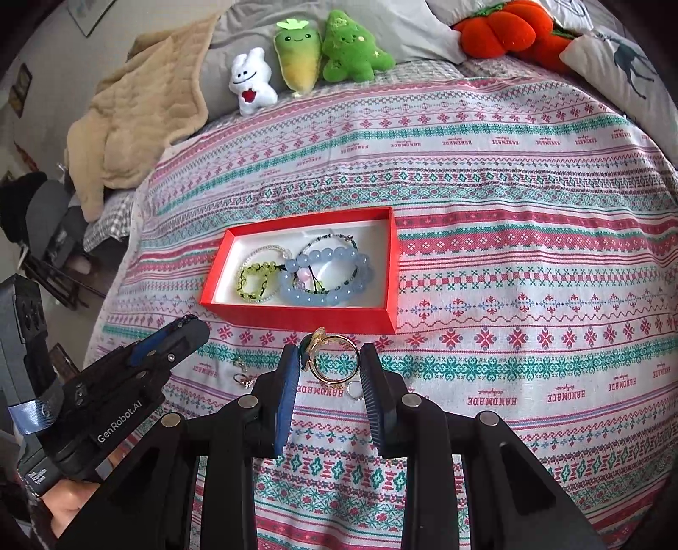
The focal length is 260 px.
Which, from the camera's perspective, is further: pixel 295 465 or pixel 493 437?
pixel 295 465

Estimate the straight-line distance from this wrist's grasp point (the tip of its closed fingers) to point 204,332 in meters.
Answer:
0.096

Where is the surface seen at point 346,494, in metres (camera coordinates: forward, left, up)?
(0.158, -0.012, -0.166)

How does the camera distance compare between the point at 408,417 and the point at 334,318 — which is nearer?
the point at 408,417

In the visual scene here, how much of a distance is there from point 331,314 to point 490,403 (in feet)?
0.478

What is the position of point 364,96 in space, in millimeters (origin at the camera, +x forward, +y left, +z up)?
(349, -55, 316)

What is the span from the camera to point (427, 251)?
0.804 ft

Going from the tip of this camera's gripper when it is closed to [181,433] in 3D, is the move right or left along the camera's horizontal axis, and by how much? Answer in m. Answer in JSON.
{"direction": "left", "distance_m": 0.044}

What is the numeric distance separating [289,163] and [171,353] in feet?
1.133

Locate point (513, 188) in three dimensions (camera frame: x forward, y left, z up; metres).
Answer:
(0.230, -0.209, 0.111)

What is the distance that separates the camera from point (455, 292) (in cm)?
21.4

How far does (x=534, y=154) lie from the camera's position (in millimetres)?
237

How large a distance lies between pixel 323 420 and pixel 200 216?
1.161ft

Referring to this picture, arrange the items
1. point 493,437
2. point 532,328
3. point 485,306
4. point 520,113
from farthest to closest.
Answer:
point 520,113 > point 485,306 > point 532,328 > point 493,437

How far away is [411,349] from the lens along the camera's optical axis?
19.7cm

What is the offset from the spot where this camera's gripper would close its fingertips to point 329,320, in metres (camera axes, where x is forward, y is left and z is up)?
(0.079, 0.003, 0.008)

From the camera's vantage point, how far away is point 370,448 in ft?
0.570

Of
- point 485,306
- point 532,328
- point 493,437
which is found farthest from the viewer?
point 485,306

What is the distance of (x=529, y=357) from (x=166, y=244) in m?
0.556

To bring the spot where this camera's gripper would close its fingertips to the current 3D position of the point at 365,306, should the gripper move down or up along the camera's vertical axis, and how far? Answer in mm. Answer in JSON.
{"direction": "up", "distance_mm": 20}

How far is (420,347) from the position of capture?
195 millimetres

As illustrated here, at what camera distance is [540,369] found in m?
0.153

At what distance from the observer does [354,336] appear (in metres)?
0.231

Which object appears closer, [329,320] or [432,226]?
[329,320]

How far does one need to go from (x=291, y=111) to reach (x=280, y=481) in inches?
21.52

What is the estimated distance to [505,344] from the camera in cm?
17.2

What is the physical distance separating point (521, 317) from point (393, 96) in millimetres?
377
